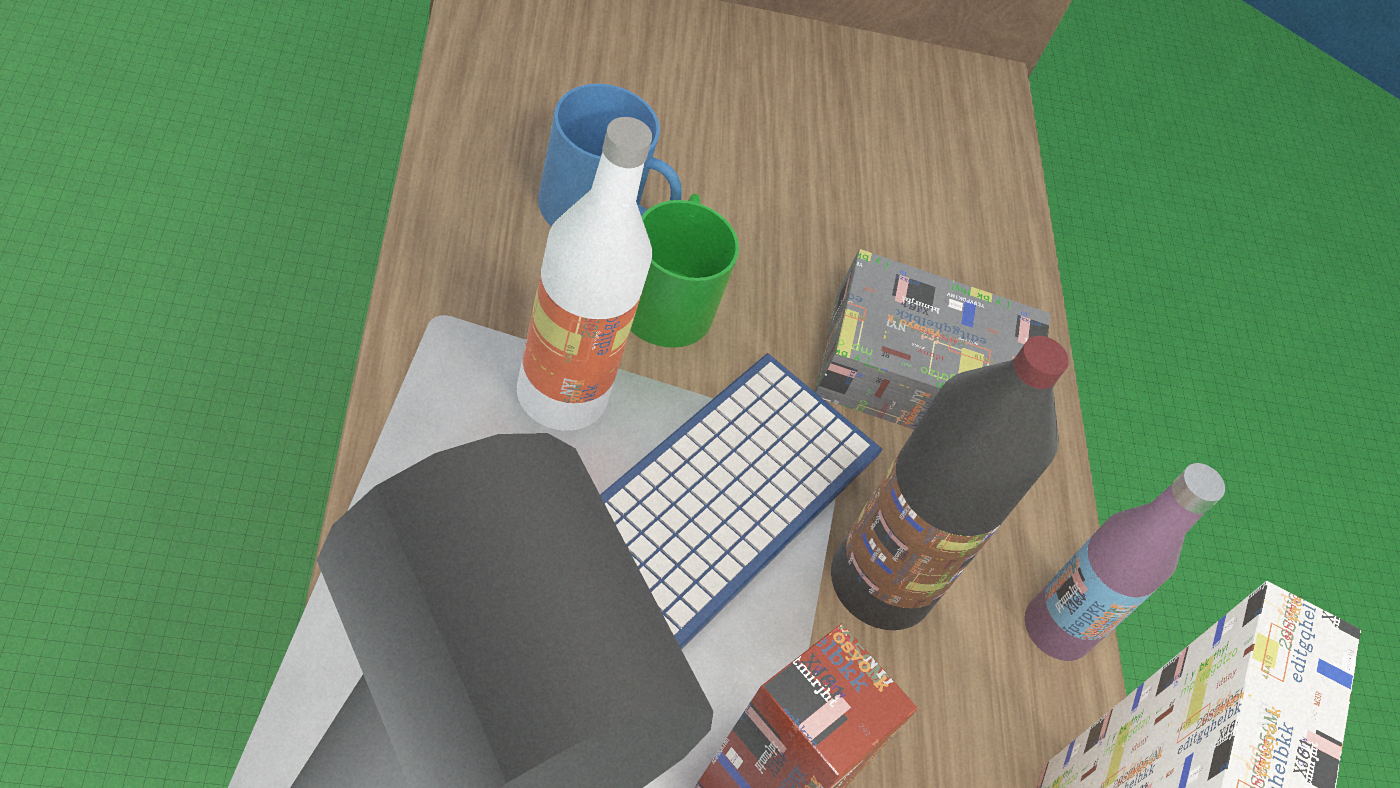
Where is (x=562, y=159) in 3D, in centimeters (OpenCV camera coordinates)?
(-11.7, -19.9, 118.9)

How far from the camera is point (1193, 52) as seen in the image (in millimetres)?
2758

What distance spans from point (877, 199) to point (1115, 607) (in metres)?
0.498

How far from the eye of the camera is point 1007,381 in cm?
89.1

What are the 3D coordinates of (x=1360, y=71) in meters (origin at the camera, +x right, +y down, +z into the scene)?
(1.342, -0.655, 2.840)

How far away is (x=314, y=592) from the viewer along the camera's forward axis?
100.6 cm

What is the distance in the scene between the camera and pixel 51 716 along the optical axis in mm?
1558

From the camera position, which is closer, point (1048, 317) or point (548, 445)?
point (548, 445)

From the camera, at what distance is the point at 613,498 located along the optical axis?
1086 mm

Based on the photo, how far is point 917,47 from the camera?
1517 millimetres

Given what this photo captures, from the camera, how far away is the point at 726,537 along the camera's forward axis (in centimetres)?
109.0

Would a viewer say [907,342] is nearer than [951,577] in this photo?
No

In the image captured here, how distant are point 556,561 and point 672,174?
2.497 feet

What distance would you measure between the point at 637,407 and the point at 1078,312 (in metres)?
1.310

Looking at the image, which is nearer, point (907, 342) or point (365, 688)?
point (365, 688)

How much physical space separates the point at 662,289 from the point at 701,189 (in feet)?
0.682

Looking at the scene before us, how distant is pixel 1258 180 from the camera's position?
2577 millimetres
